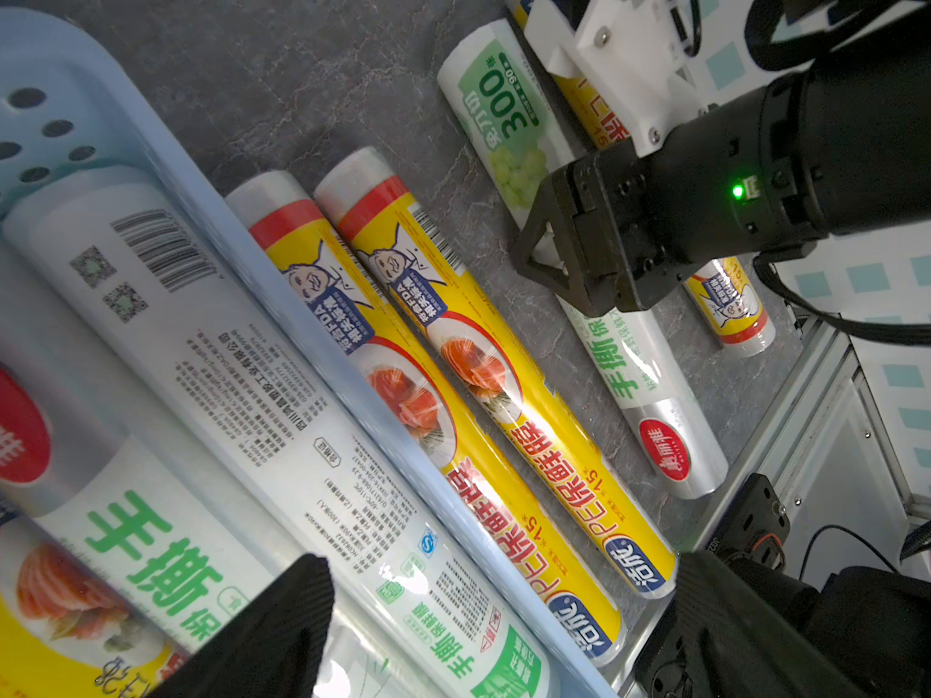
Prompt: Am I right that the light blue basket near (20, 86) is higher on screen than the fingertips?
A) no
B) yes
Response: B) yes

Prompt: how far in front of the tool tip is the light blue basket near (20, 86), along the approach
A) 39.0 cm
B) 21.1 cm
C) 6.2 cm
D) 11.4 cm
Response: C) 6.2 cm

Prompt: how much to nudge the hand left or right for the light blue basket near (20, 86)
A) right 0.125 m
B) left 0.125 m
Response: B) left 0.125 m

